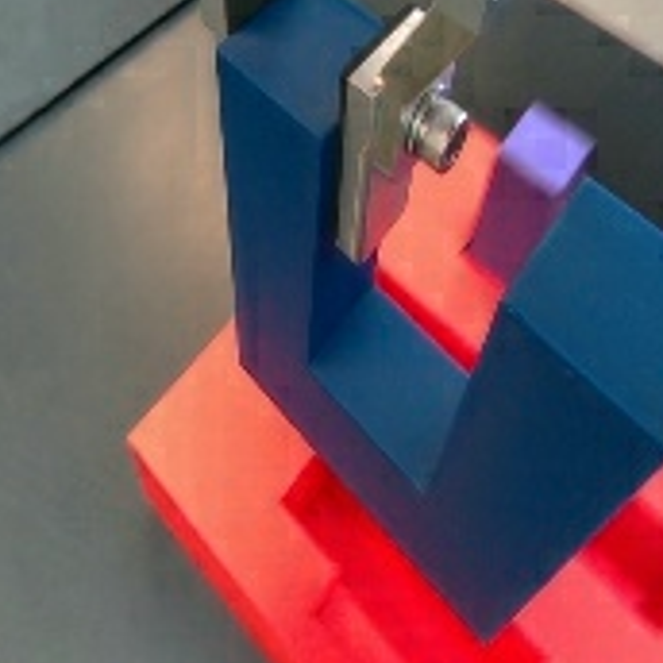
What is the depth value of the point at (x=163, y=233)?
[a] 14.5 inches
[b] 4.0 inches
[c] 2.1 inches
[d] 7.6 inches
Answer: a
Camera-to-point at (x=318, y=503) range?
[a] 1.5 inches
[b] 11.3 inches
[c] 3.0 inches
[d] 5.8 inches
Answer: b
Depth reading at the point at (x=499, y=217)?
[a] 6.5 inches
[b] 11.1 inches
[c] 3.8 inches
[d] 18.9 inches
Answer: b
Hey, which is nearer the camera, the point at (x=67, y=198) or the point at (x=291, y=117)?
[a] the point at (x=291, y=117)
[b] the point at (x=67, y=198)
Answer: a
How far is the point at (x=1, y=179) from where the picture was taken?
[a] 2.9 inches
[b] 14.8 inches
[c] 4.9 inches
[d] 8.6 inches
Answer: b
